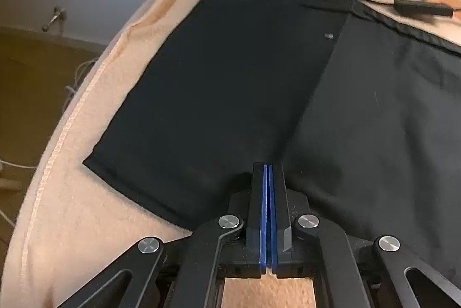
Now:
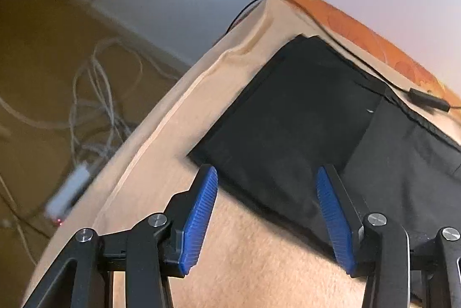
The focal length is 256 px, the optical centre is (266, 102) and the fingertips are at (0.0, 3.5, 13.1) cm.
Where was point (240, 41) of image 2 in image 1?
[147, 10]
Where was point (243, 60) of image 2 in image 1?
[152, 30]
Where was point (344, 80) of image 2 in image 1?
[289, 9]
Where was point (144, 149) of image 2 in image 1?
[49, 168]
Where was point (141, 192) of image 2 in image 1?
[52, 215]
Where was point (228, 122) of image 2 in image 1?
[130, 106]
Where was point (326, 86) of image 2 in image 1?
[263, 24]
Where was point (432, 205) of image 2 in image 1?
[457, 149]
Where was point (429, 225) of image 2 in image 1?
[459, 181]
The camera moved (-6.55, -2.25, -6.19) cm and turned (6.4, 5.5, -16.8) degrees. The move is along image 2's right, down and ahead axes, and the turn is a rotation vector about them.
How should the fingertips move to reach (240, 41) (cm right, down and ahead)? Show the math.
In image 1: (147, 10)
Lens distortion: too large to triangulate
Depth by eye ~ 25.1 cm
Right of the camera = (x - centre x) * depth / focal length = (240 - 266) * 25.1 / 256 = -2.5 cm
Down from the camera = (y - centre y) * depth / focal length = (41 - 102) * 25.1 / 256 = -6.0 cm
From the fingertips = (right, down, depth) - fingertips = (-2.5, -6.0, 25.1) - (0.0, 3.5, 13.1) = (-2.5, -9.5, 12.0) cm
If I closed now, would that point be between the fingertips? no
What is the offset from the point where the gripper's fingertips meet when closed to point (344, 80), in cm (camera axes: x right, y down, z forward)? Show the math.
In image 1: (289, 9)
Lens distortion: small
Corrected for the turn = (289, 9) rotated by (-6.4, -5.5, 16.8) degrees = (285, 47)
Disparity in x = 285 - 344 = -59 px
Pixels from centre = 285 - 266 = 19 px
Depth = (focal length * move right - pixels from centre * move ahead) / disparity = (256 * (-6.55) - 19 * (-6.19)) / (-59) = (-1676.8 - (-117.61)) / (-59) = -1559.19 / (-59) = 26.4 cm
Right of the camera ~ 8.3 cm
Down from the camera ~ -2.3 cm
From the fingertips = (right, down, depth) - fingertips = (8.3, -2.3, 26.4) - (0.0, 3.5, 13.1) = (8.3, -5.8, 13.3) cm
If I closed now, would that point be between the fingertips? no
